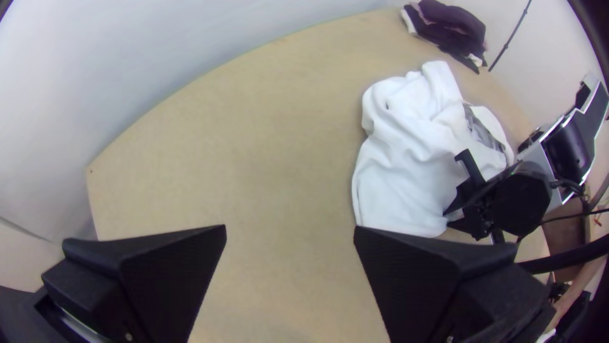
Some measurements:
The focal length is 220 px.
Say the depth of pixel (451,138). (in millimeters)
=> 328
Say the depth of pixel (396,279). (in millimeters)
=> 66
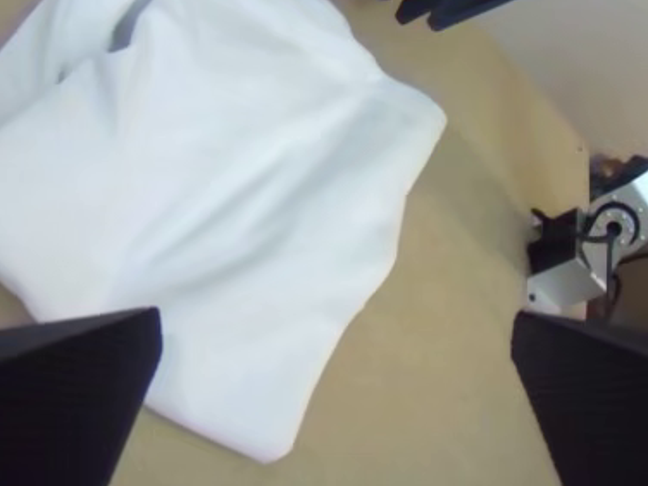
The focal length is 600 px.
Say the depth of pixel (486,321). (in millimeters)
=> 466
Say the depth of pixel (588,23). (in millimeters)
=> 1664
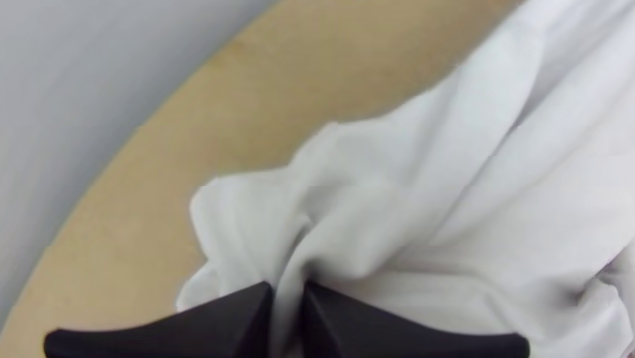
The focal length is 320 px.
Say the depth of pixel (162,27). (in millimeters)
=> 282
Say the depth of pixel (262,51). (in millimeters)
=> 300
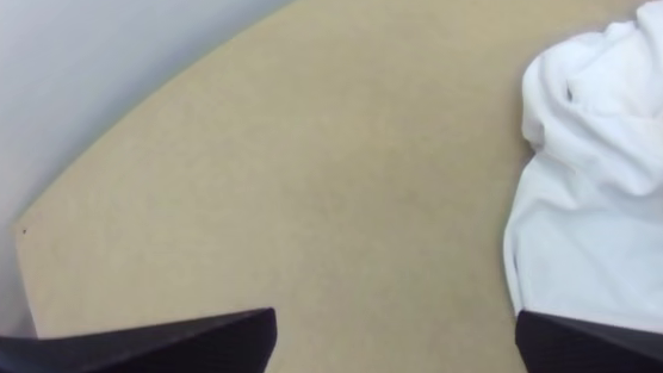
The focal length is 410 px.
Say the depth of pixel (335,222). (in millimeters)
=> 357
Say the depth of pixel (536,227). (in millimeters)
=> 317
